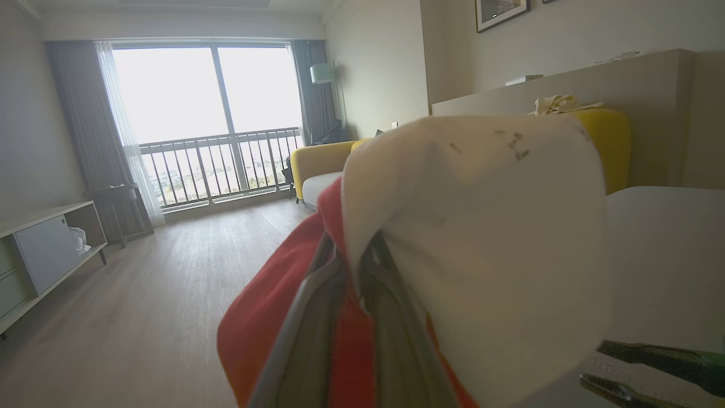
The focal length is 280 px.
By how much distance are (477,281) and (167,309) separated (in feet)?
5.001

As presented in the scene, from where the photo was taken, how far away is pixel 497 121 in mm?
88

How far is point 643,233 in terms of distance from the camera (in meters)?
0.580

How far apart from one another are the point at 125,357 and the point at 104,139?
233.7cm

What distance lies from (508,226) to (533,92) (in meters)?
1.519

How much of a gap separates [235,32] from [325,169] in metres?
1.598

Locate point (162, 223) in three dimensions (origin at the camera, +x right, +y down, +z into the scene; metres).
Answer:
(-1.946, 0.285, 2.688)

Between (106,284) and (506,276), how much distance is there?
214.8 cm

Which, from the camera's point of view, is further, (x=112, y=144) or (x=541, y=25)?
(x=112, y=144)

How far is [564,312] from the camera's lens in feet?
0.275

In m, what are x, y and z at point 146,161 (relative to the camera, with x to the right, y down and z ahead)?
(-2.169, -0.338, 2.762)

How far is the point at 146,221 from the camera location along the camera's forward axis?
2430 mm

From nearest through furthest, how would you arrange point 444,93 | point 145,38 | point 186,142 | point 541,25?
point 541,25, point 444,93, point 145,38, point 186,142

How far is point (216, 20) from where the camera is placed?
2.578 m

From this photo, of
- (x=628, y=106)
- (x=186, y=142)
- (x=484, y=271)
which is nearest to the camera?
(x=484, y=271)

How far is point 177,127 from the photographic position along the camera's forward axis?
2.841 meters

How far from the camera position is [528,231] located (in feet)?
0.271

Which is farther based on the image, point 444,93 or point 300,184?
point 300,184

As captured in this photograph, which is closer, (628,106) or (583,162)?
(583,162)

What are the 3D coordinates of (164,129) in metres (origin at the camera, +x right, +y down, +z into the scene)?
(-2.005, -0.666, 2.798)

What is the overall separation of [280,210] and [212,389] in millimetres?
1983

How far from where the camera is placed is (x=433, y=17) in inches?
74.20

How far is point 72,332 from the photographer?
110.4cm
